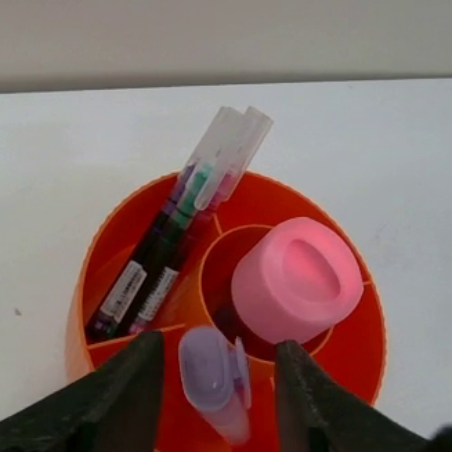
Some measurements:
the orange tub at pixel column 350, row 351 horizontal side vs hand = right
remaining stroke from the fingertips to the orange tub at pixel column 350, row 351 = 74 mm
